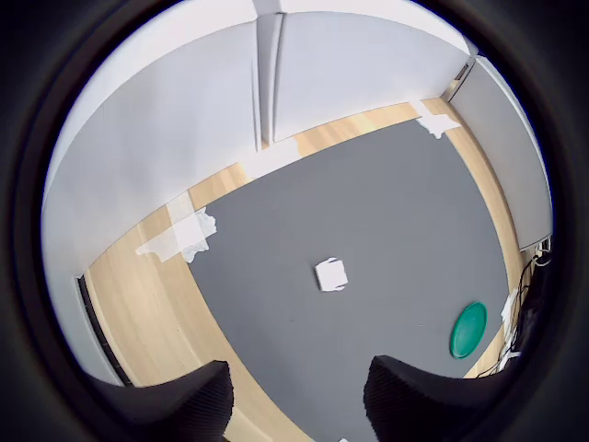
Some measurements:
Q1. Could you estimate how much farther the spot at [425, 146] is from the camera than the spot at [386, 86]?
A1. 47 millimeters

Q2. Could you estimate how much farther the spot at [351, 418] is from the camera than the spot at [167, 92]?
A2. 87 millimeters

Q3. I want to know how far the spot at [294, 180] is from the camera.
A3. 267 millimeters

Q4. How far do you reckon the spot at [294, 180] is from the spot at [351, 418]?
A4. 288 millimeters

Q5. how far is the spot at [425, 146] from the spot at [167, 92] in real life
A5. 316 millimeters

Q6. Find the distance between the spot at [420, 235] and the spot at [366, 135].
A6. 135 millimeters

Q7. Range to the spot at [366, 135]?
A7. 291 millimeters

